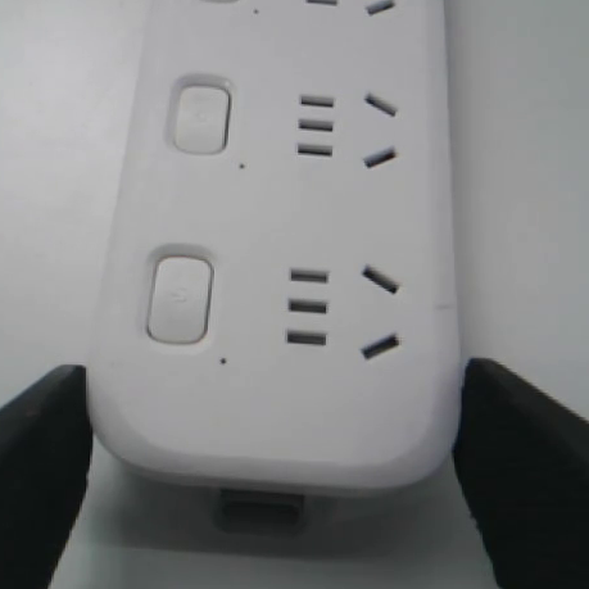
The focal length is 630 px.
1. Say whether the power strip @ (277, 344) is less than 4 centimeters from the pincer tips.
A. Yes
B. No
A. Yes
